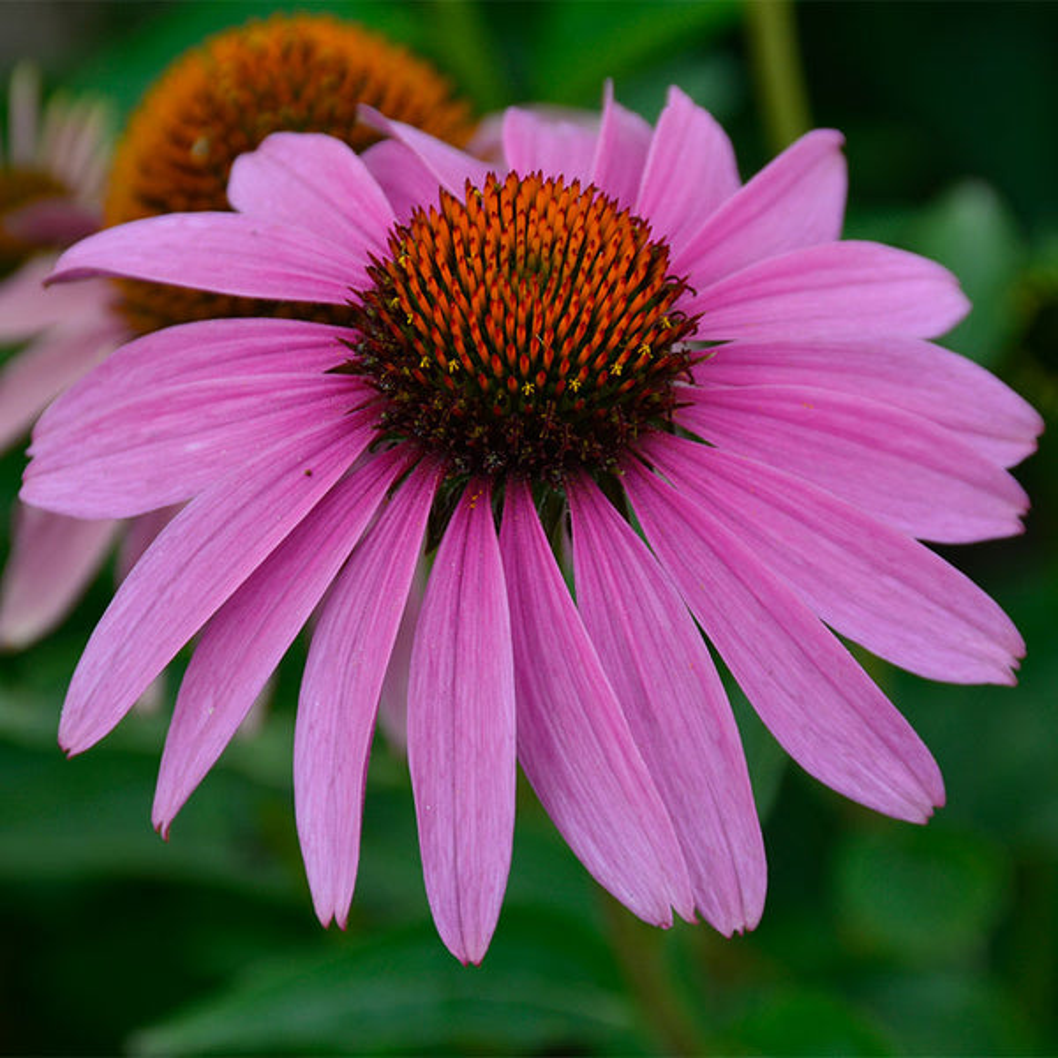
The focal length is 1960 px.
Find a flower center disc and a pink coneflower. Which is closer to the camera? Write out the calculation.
Flower center disc: at (245, 115), depth ≈ 22.8 cm
Pink coneflower: at (588, 464), depth ≈ 18.5 cm
Comparison: 18.5 < 22.8
Closer to the camera: pink coneflower
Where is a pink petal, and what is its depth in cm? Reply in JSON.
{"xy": [464, 729], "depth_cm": 16.7}
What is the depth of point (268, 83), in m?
0.227
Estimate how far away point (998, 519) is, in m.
0.176
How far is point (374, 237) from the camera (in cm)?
19.6
